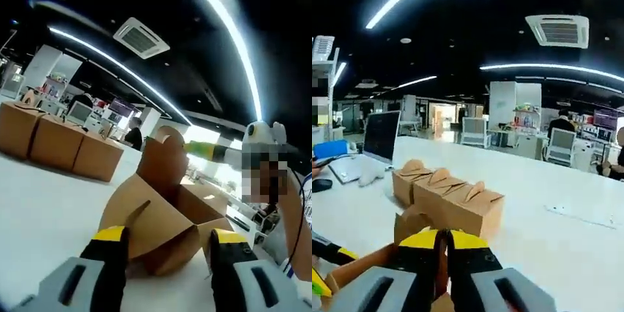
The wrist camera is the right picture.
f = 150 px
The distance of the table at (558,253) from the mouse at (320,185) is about 72 centimetres.
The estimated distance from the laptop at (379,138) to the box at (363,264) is 69 centimetres.
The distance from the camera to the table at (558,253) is 24 centimetres.
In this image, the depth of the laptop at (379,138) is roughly 69 centimetres.
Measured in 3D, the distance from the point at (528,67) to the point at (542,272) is 471 centimetres.
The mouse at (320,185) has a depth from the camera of 34 centimetres.
